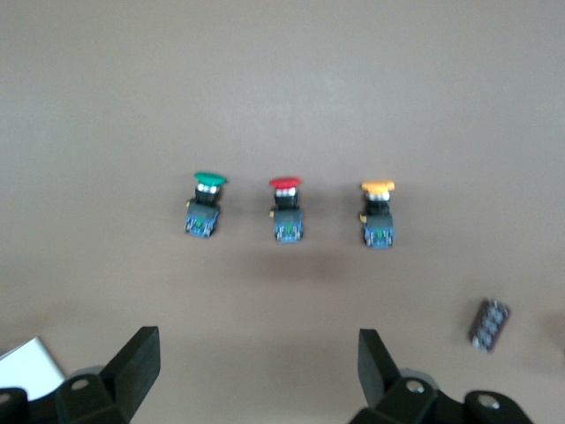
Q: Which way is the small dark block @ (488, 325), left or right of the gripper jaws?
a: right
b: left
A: a
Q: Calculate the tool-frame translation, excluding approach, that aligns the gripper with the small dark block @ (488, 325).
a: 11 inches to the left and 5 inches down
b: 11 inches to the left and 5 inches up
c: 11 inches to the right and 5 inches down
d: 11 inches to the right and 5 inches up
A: c
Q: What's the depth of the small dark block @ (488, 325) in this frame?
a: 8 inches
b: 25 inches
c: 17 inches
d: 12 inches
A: c
